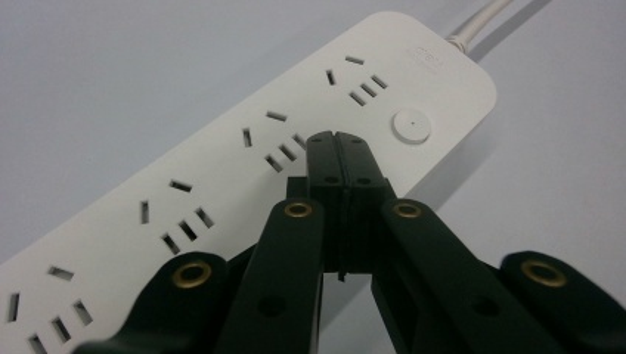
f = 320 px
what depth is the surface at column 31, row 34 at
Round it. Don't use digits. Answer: seventeen centimetres
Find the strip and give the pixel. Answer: column 222, row 170
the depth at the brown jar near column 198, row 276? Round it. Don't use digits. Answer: not in frame
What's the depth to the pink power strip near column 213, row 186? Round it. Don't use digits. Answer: not in frame
